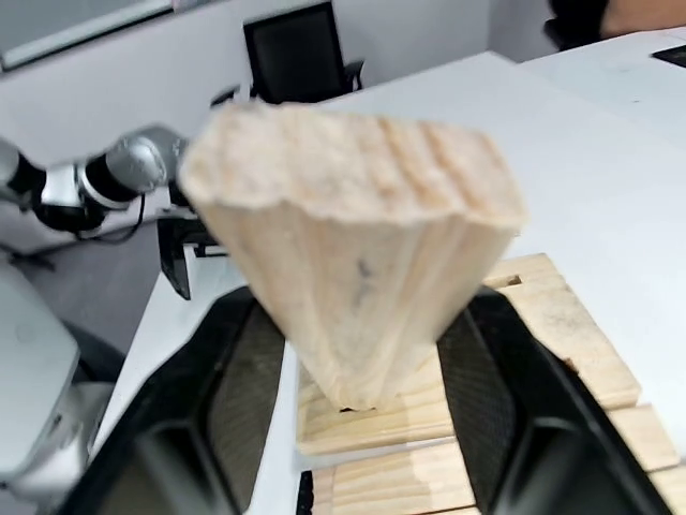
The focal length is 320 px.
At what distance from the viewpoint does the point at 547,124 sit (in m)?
0.482

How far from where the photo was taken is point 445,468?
0.678ft

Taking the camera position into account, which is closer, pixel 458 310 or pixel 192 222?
pixel 458 310

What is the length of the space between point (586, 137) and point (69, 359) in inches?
26.35

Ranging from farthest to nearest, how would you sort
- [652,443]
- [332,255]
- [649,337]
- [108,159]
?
[108,159]
[649,337]
[652,443]
[332,255]

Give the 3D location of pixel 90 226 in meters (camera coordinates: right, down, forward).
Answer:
(-0.318, -0.057, 0.404)

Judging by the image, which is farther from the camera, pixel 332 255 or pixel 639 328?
pixel 639 328

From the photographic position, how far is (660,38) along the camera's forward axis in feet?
2.019

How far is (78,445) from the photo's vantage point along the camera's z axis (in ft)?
1.044

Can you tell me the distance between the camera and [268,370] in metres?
0.075

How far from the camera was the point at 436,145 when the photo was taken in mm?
62

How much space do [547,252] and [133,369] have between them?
17.50 inches

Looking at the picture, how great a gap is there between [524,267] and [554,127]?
312mm

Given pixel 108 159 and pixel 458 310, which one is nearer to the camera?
pixel 458 310

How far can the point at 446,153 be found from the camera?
6.0cm

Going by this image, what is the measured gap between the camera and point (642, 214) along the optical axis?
1.085 ft

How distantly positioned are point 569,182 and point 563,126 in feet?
0.464

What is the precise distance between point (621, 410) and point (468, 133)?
23.3cm

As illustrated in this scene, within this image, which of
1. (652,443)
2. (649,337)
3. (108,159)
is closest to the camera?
(652,443)

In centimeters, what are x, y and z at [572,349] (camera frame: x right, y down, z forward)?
(16.2, 5.5, 23.5)

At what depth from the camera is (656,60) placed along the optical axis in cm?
55.2

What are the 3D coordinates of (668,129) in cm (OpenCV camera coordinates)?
(41.9, -18.8, 41.5)

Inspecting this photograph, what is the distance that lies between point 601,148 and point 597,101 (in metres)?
0.142
